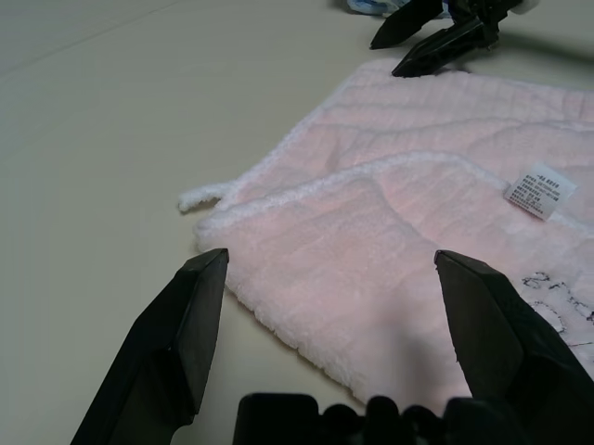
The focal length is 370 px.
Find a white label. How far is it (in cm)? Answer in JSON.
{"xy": [540, 189], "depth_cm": 21.7}
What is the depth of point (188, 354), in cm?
8.3
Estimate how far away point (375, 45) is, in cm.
38.0
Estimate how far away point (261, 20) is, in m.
0.433
